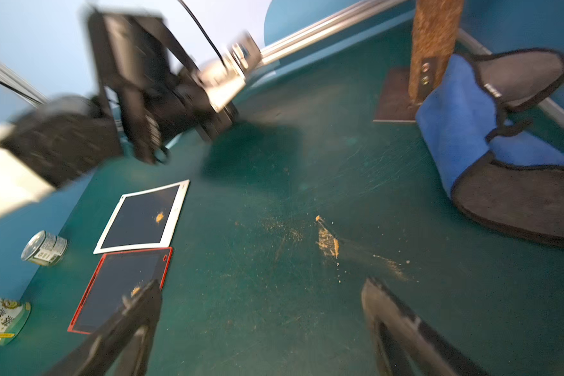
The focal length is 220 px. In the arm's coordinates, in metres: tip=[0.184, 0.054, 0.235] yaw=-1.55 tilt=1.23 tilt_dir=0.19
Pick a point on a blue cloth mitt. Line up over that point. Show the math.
Blue cloth mitt: pixel (458, 125)
Going straight down, the gripper lands at: (340, 349)
Error right in the picture ~ 0.195 m
Error up in the picture ~ 0.186 m
Picture right, in the arm's axes = (cos(yaw), sin(yaw)) = (cos(-1.55), sin(-1.55)) = (0.021, -1.000)
Picture up, in the arm's axes = (-sin(yaw), cos(yaw)) = (1.000, 0.021)
Move = error right * picture right + error up * picture up = 0.195 * (0.021, -1.000) + 0.186 * (1.000, 0.021) = (0.190, -0.191) m
New position = tip + move = (0.184, 0.054) + (0.190, -0.191) = (0.374, -0.137) m
Distance to move = sqrt(0.190**2 + (-0.191)**2) = 0.269 m
Lined up before moving (within 0.02 m)? 0.269 >= 0.02, so no
